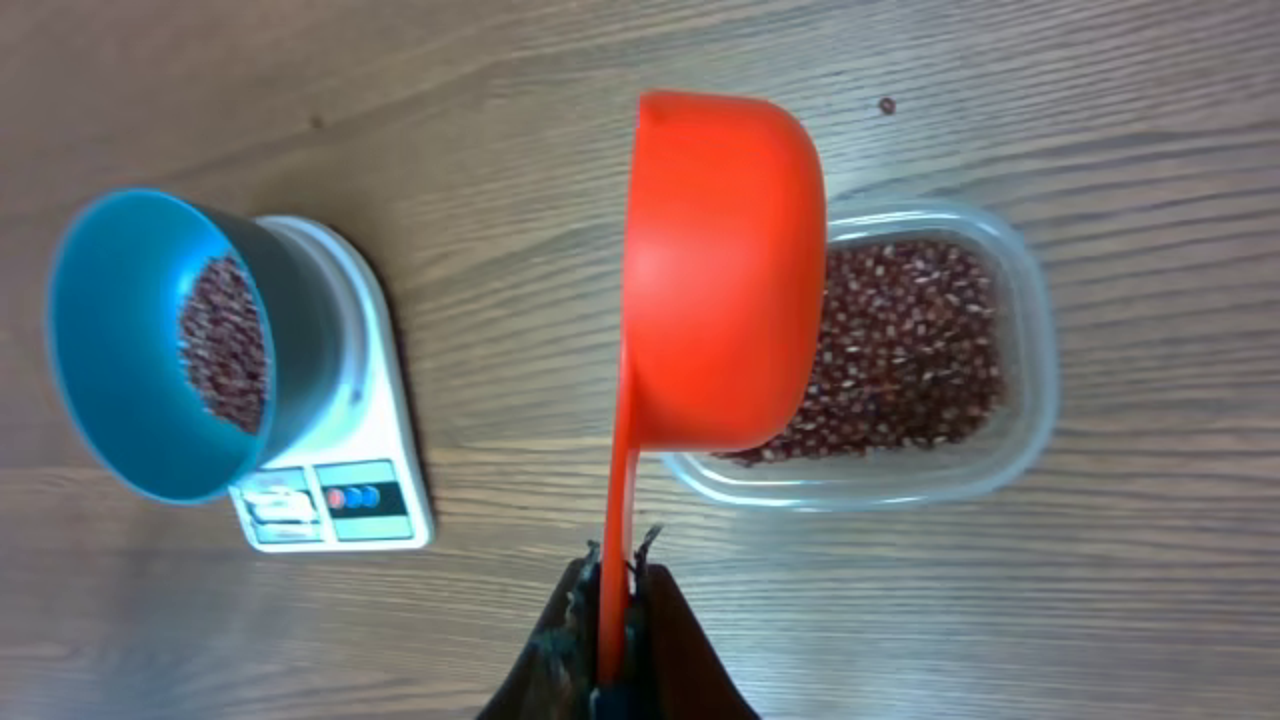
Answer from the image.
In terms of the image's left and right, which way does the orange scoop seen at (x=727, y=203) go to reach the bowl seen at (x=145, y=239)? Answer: left
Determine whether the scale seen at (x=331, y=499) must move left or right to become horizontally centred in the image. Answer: right
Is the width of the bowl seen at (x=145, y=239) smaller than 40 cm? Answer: yes
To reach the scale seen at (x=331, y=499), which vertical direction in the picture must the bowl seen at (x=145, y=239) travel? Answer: down
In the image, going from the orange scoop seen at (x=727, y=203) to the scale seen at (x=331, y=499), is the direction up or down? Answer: down
